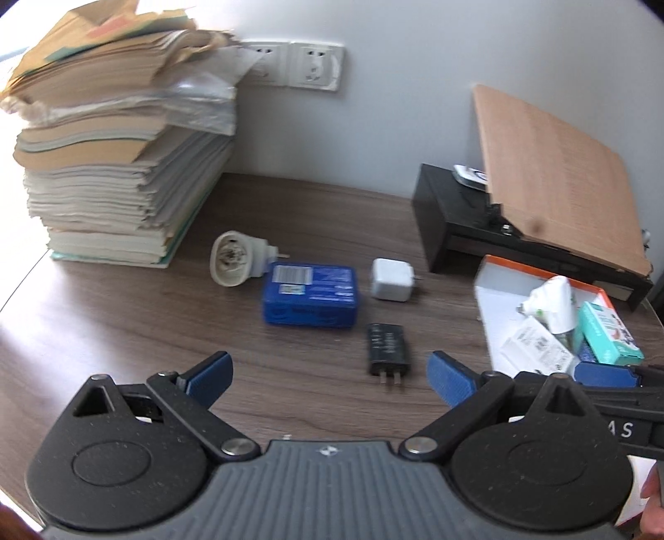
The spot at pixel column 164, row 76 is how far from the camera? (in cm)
I'd say 18.4 centimetres.
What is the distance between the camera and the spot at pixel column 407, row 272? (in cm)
It's 33.0 centimetres away.
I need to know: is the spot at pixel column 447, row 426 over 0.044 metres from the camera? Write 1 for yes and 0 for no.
1
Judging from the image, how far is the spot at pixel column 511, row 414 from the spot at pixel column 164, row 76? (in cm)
About 30.7 centimetres apart.
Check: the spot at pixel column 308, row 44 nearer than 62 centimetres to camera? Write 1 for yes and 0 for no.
1
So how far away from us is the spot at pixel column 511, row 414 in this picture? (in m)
That's 0.084 metres.
